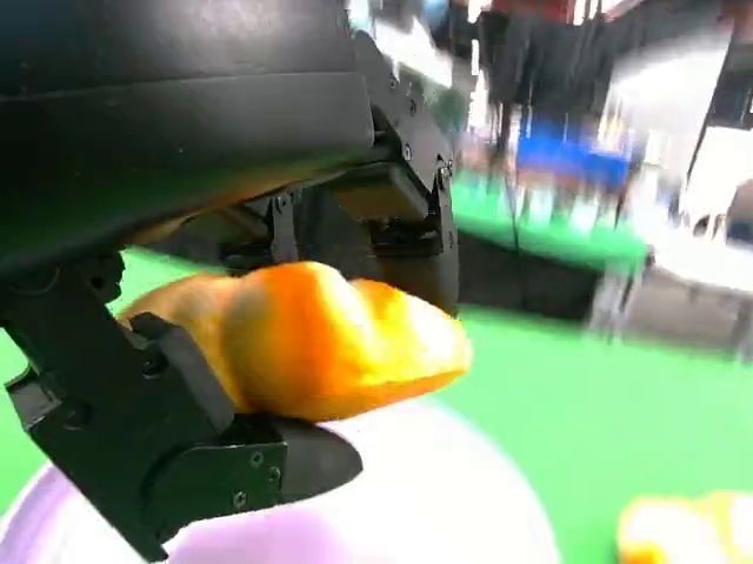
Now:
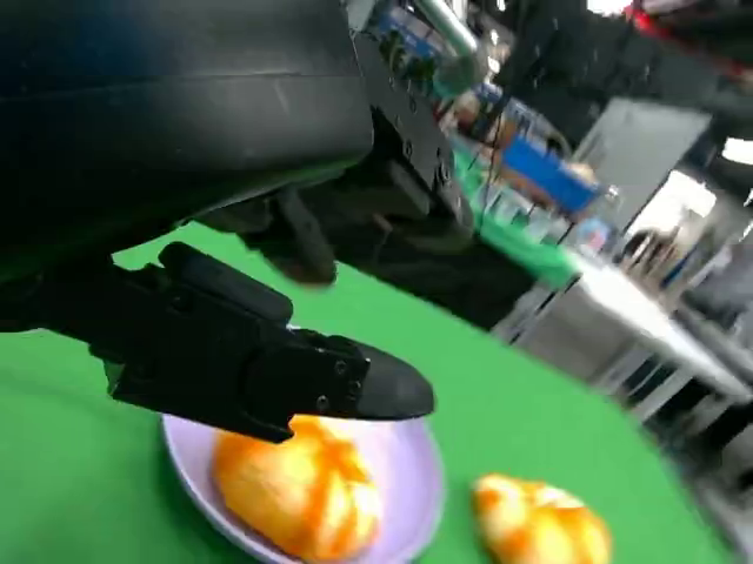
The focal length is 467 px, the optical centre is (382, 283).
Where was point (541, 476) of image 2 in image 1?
[719, 494]
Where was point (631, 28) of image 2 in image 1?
[602, 19]
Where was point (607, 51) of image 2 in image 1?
[587, 45]
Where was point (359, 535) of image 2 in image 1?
out of view
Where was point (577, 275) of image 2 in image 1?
[650, 253]
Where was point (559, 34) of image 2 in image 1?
[534, 50]
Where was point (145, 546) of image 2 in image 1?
out of view
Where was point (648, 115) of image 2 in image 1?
[656, 74]
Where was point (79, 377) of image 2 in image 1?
out of view
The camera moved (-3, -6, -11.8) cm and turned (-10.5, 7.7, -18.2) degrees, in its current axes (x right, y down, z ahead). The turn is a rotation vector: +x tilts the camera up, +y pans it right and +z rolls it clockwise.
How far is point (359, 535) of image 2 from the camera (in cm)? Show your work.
Same point in image 1: out of view, so can't triangulate
Depth by eye ~ 25.9 cm
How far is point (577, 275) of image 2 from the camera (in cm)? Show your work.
Same point in image 1: (650, 253)
Lens distortion: small
With the camera's turn undone = (650, 253) rotated by (10.5, -7.7, 18.2) degrees = (585, 244)
Parallax in y = 244 - 275 = -31 px
Pixels from centre = 244 - 283 = -39 px
Depth = (focal length * move down - pixels from centre * move ahead) / parallax = (467 * (-6) - (-39) * (-11.8)) / (-31) = (-2802 - 460.2) / (-31) = -3262.2 / (-31) = 105.2 cm
